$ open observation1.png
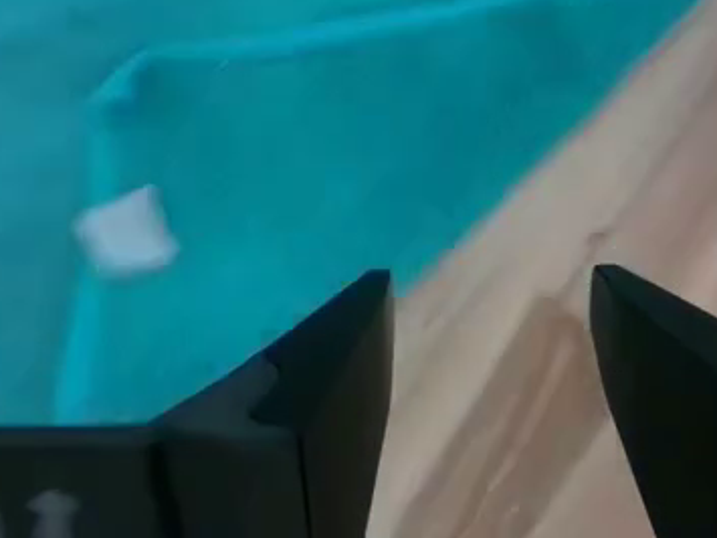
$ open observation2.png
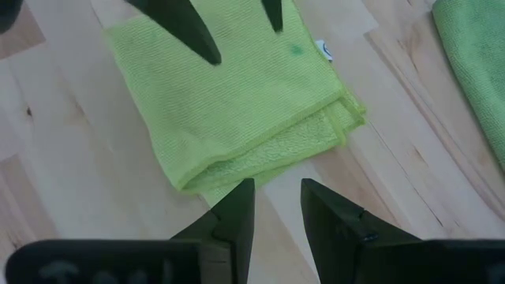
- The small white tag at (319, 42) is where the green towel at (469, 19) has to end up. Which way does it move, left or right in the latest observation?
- left
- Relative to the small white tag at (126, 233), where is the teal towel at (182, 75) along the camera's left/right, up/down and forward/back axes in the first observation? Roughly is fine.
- 1 inch to the right, 2 inches up, 0 inches forward
